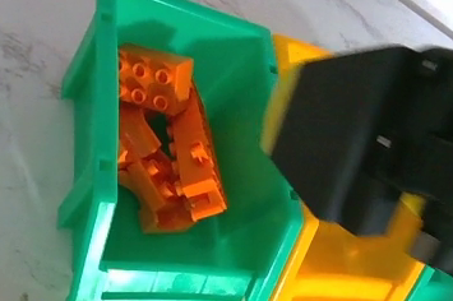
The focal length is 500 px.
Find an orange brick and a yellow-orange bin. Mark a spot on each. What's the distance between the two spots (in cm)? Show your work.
Orange brick: at (153, 77), depth ≈ 30.4 cm
Yellow-orange bin: at (380, 273), depth ≈ 36.9 cm
Gap across the image ≈ 20.5 cm
Depth gap = 36.9 − 30.4 = 6.5 cm
Distance = √(gap across the image² + depth gap²) = √(20.5² + 6.5²) = 21.5 cm
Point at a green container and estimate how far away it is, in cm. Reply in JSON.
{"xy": [250, 262], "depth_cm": 30.8}
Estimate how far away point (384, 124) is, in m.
0.16
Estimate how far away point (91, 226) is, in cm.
23.3
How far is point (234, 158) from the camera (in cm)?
33.8
